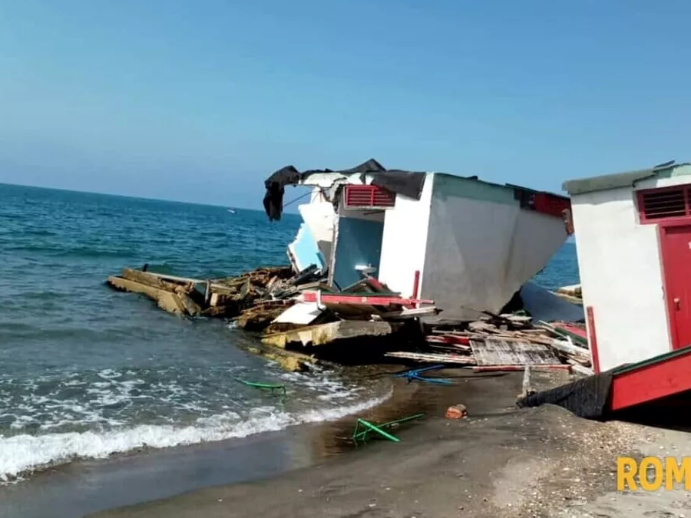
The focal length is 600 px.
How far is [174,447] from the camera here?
28.0 feet

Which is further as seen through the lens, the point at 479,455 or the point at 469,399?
the point at 469,399

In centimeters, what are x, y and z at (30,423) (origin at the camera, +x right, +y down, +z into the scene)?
(-453, 238, 912)

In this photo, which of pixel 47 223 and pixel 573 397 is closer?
pixel 573 397

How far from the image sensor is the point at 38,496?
22.1 ft

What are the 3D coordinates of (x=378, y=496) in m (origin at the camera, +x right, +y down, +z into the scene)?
(0.34, 2.42, 6.09)

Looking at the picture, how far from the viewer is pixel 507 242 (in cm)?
1546

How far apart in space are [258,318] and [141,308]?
467 centimetres

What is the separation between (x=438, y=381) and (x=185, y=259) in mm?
29098

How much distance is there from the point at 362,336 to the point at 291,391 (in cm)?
241

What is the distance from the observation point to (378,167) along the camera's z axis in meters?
16.9

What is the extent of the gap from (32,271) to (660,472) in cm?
2519

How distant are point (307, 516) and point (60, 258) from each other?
2891 centimetres

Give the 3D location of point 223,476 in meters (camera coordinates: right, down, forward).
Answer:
(-1.45, 2.61, 7.36)

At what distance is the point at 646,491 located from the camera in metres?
5.66

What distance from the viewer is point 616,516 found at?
5.06m

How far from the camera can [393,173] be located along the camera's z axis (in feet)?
48.9

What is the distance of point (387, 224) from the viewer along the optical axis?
1549 centimetres

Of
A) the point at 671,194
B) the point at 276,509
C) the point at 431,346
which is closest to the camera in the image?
the point at 276,509

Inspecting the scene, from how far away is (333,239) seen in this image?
18.2 metres

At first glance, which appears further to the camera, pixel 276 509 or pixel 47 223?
pixel 47 223

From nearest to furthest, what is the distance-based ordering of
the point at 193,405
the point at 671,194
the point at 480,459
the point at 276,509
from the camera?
the point at 276,509, the point at 480,459, the point at 671,194, the point at 193,405

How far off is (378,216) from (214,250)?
1161 inches
